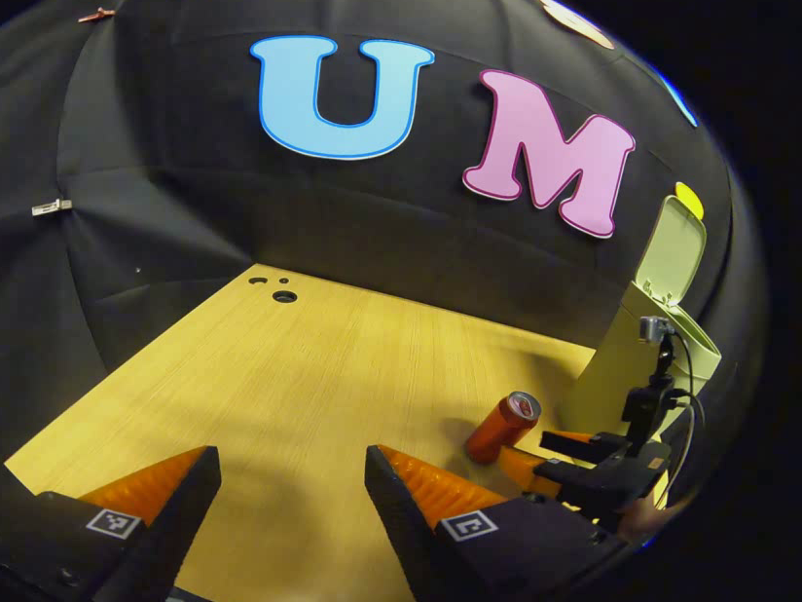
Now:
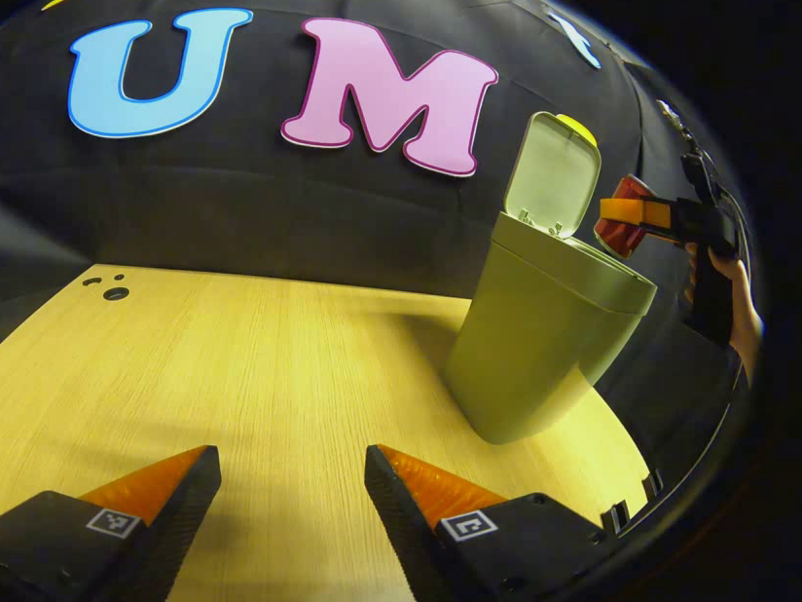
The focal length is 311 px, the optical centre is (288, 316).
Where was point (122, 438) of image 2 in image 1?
[306, 431]
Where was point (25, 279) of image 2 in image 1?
[186, 267]
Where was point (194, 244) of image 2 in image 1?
[365, 263]
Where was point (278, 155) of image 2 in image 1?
[456, 198]
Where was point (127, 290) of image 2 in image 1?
[294, 295]
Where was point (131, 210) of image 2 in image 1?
[312, 223]
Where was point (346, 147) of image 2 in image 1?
[515, 201]
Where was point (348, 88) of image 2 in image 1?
[521, 145]
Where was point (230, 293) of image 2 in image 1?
[390, 313]
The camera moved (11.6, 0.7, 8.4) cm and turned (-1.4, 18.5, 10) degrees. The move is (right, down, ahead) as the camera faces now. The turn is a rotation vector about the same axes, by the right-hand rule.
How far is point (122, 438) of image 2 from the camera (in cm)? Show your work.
Same point in image 1: (306, 431)
Lens distortion: too large to triangulate
Depth ≈ 28.8 cm
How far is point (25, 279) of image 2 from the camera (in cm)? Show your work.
Same point in image 1: (186, 267)
Lens distortion: too large to triangulate
Depth ≈ 54.2 cm
